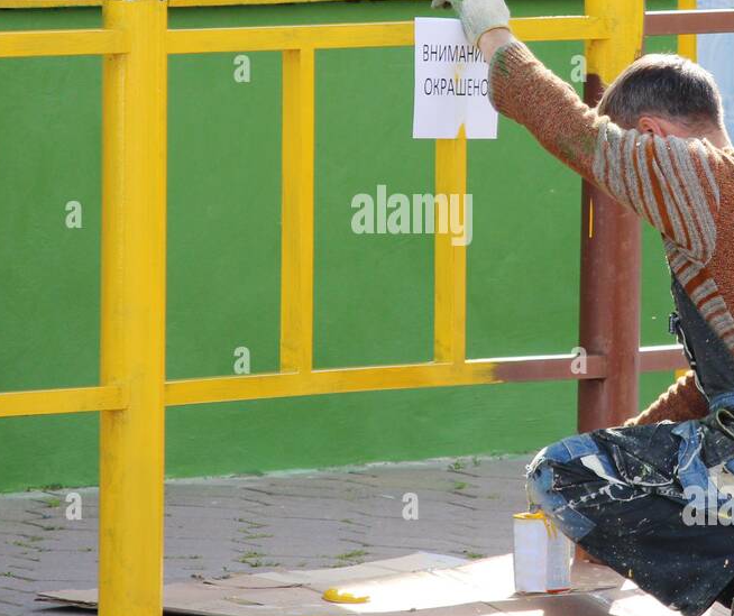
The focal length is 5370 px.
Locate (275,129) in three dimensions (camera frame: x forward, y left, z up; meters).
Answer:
(15.18, 0.26, 0.50)

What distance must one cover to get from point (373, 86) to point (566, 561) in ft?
11.1

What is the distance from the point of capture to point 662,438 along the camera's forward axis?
11.6 meters

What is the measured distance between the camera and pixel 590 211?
12378 millimetres

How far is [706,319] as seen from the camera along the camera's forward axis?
11.4 metres

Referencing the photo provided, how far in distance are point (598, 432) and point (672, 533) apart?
0.34 metres

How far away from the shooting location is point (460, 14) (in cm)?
1154

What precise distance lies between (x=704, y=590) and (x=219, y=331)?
3953mm

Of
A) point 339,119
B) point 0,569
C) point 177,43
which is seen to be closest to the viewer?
point 177,43

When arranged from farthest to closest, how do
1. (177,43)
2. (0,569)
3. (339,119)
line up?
1. (339,119)
2. (0,569)
3. (177,43)

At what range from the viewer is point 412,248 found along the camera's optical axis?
15764mm

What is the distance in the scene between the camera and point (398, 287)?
15.7 m

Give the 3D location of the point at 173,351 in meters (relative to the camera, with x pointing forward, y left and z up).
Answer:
(15.11, 0.54, -0.12)

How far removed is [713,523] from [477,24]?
1.17 meters

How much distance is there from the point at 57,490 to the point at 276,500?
621mm

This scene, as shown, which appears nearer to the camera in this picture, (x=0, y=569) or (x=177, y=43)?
(x=177, y=43)

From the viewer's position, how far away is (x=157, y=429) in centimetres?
1115

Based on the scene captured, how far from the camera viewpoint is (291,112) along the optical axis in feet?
37.1

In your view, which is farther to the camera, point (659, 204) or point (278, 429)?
point (278, 429)

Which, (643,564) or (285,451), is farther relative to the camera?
(285,451)

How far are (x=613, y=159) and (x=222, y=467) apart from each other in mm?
4591

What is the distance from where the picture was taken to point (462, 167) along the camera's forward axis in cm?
1179

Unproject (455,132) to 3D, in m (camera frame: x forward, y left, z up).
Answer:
(11.68, -0.19, 0.38)
